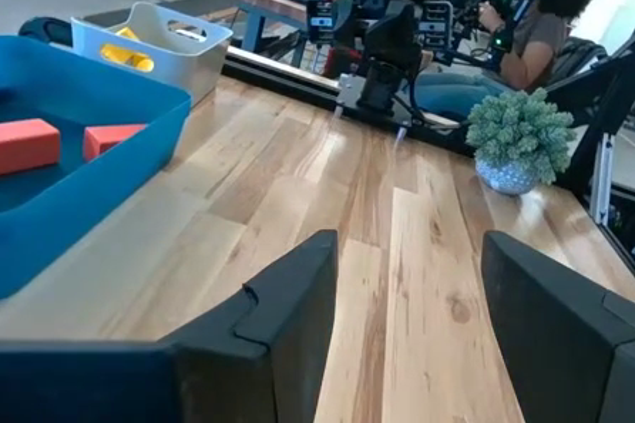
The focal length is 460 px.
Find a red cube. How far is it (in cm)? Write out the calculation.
Pixel: (17, 145)
Opposite edges: (4, 122), (10, 173)
Size in the image = sqrt((10 - 4)**2 + (173 - 122)**2) = 51 px
Physical size ~ 4.0 cm
Depth = focal length * physical size / size in the image = 460 * 4.0 / 51 = 36.1 cm
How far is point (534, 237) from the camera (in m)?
0.571
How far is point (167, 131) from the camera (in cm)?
41.3
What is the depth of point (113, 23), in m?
0.598
